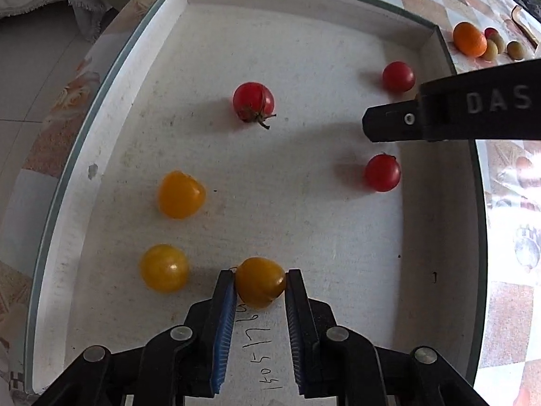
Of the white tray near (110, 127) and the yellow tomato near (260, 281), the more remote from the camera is the white tray.
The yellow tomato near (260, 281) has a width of 22 mm.
